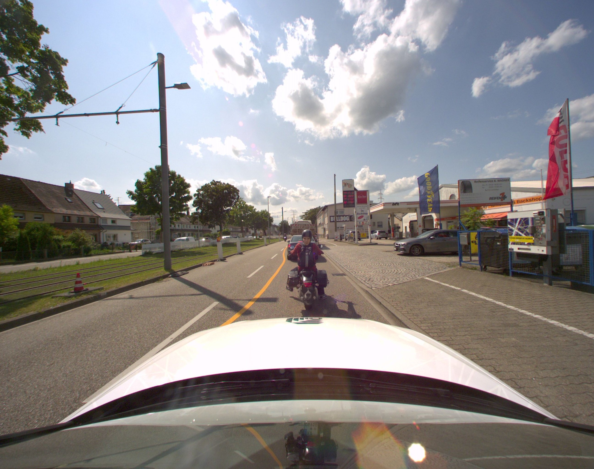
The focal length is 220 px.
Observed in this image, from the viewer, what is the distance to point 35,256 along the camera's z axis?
2247 cm

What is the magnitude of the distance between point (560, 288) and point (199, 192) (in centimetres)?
4437

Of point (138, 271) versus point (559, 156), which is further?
point (138, 271)

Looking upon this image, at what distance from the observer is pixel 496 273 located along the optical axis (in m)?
6.64

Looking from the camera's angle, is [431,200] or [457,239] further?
[431,200]

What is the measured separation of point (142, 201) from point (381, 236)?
31.7m

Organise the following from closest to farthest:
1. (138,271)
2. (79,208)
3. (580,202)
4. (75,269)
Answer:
(138,271) < (75,269) < (580,202) < (79,208)

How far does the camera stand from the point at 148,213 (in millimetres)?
23305

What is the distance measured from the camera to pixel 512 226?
229 inches

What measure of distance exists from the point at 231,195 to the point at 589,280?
153 ft

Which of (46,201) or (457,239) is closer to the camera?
(457,239)

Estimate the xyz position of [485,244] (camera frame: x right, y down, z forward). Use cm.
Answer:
(593, 34, 714)

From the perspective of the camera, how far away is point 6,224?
2081 centimetres

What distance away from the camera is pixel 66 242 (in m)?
24.2

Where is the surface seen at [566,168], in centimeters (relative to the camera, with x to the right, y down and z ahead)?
(995, -239, 834)

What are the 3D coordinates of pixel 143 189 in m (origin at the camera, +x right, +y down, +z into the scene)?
(-16.74, -4.62, 23.53)

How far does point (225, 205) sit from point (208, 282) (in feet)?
115

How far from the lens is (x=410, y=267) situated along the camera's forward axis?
337 inches

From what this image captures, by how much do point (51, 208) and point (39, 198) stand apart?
5.88 feet

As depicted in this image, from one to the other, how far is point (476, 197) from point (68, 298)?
43.0 feet

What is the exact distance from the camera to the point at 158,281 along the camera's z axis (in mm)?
8293

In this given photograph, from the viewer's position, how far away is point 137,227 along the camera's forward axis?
4821 centimetres

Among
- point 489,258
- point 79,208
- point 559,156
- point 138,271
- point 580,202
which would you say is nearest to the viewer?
point 489,258
